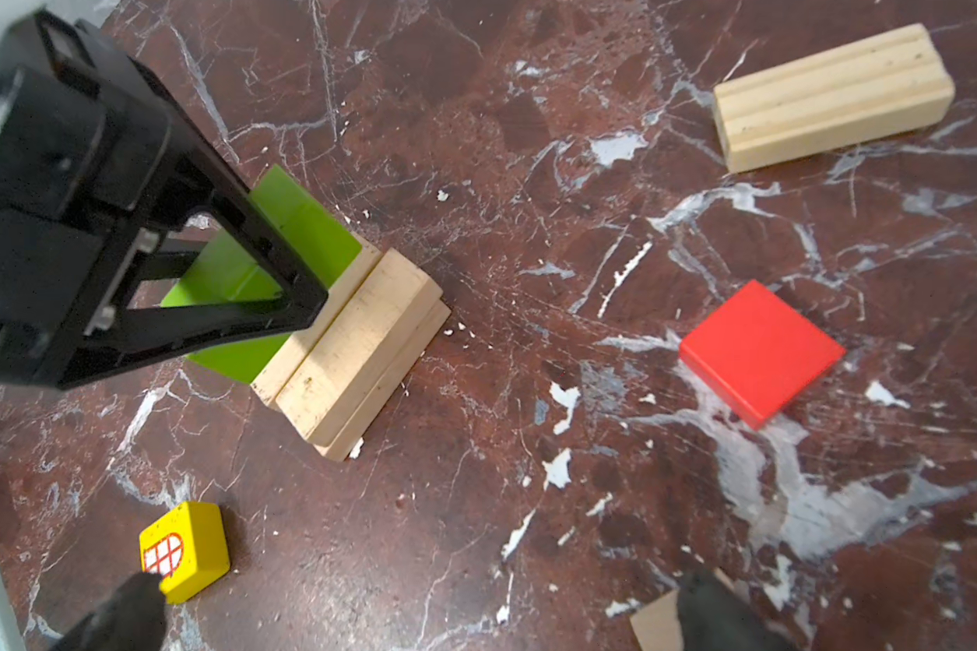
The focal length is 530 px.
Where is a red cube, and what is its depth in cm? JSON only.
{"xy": [754, 350], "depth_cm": 15.6}
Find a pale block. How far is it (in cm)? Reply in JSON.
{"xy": [868, 90], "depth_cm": 17.0}
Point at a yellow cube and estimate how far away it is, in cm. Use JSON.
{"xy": [183, 544], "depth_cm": 21.8}
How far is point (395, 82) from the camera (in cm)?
29.7
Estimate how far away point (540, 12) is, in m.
0.267
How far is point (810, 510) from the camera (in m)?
0.149
